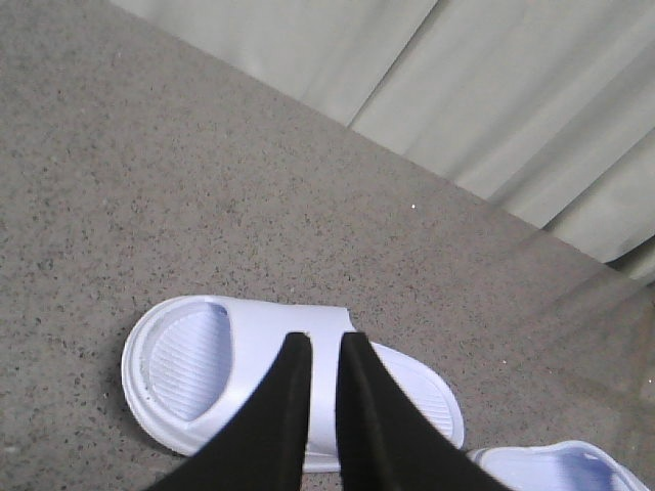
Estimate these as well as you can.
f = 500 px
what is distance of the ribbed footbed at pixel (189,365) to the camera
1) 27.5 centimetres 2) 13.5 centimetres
1
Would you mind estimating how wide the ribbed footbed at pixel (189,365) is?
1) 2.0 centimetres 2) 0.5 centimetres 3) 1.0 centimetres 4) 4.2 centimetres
4
